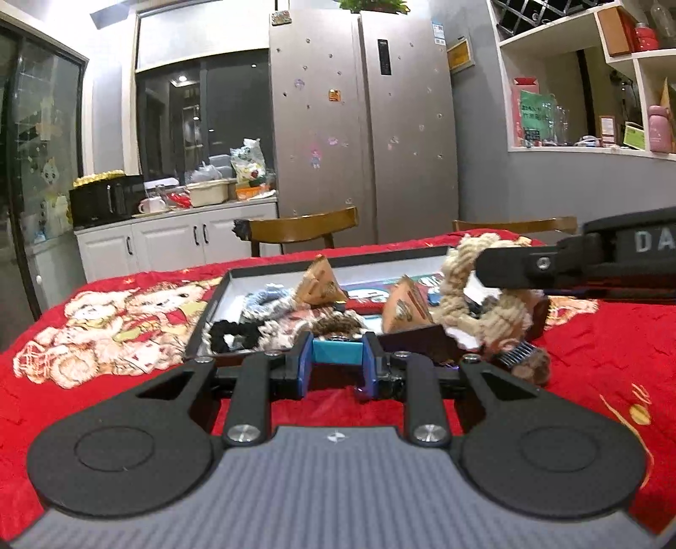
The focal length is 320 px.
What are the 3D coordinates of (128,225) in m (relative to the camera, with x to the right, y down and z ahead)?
(-1.247, -0.239, 1.568)

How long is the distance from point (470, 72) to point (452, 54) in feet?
0.649

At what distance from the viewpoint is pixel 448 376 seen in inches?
3.64

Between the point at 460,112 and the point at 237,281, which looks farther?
the point at 460,112

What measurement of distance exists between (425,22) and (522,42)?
57.0cm

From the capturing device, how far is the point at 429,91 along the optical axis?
1372 millimetres

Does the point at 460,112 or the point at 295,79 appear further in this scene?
the point at 460,112

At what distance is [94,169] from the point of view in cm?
171.9

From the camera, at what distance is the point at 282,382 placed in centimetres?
9.4

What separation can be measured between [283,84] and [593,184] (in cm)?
132.1

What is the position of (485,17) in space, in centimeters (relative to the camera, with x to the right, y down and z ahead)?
(72.1, -121.1, 105.6)

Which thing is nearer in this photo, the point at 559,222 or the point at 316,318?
the point at 316,318

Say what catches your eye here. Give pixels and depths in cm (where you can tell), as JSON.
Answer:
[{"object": "small teal block", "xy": [337, 353], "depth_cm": 14.3}, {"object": "shallow black box", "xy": [220, 296], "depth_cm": 34.5}, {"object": "beige scrunchie", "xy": [490, 296]}, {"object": "steel fridge", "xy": [363, 127], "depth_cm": 136.4}]

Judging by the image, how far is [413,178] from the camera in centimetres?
147.2

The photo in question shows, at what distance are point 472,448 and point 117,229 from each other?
203.9 cm

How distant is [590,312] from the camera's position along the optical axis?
276 mm

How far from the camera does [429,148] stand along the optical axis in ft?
4.766

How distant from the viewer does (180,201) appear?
1748mm
